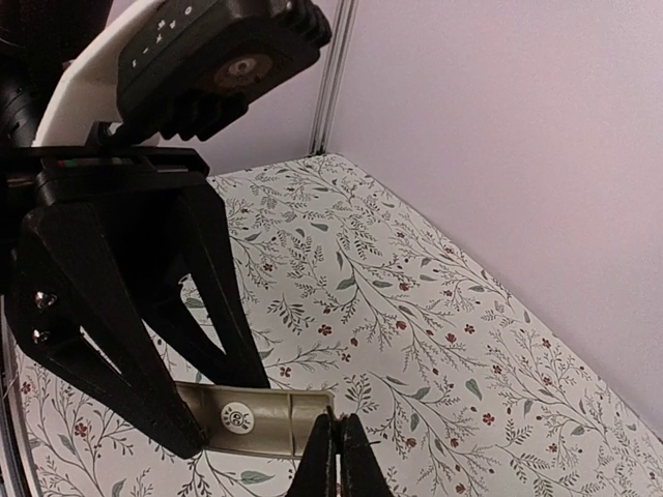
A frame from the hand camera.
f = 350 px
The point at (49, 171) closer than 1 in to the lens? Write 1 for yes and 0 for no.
0
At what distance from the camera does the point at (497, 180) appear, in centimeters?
53.6 cm.
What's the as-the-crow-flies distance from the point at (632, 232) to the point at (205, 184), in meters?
Around 0.536 m, point to point.
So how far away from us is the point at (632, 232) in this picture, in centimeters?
That's 37.7 cm.
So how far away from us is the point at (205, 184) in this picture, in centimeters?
Depth: 12.9 cm.
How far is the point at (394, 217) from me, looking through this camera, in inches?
That's 25.8 in.
